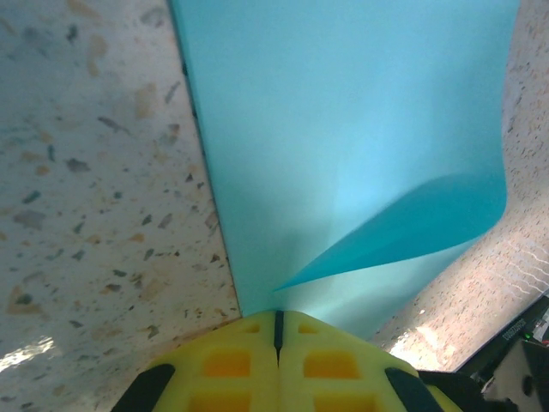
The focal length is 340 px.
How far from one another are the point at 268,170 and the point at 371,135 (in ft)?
0.098

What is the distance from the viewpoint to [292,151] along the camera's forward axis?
0.070 m

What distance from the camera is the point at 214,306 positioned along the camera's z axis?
78 millimetres

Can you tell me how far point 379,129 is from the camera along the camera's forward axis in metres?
0.082

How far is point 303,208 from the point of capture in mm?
79

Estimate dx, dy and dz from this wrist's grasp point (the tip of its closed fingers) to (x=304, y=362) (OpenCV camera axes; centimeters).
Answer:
(0.5, -0.4, -2.8)

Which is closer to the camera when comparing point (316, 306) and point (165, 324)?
point (165, 324)

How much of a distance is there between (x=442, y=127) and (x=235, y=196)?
68 millimetres

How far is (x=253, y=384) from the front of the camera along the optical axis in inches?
2.26

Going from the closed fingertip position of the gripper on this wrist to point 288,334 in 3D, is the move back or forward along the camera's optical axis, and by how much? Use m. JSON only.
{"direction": "back", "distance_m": 0.018}

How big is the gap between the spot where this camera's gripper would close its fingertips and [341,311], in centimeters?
3.0

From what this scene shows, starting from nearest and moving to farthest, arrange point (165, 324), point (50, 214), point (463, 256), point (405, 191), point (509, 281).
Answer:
point (50, 214)
point (165, 324)
point (405, 191)
point (463, 256)
point (509, 281)

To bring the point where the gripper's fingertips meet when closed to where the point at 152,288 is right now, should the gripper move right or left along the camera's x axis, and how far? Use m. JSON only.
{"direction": "left", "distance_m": 0.025}

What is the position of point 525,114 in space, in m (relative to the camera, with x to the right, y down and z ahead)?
(0.097, -0.035, 0.128)

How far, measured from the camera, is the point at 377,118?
8.0cm

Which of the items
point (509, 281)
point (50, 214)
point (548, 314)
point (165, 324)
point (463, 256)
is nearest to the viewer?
point (50, 214)

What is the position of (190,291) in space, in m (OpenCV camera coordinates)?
(-0.018, 0.018, 0.071)

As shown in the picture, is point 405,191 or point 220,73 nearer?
point 220,73

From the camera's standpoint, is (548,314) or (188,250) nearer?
(188,250)

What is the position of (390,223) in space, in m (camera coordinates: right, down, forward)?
(0.037, 0.006, 0.105)

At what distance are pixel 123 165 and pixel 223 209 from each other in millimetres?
21

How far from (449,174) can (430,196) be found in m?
0.011

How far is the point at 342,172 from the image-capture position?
0.082 meters

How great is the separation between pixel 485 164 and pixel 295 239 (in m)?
0.089

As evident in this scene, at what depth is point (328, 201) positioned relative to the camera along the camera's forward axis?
0.274ft

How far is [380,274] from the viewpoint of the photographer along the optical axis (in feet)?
0.383
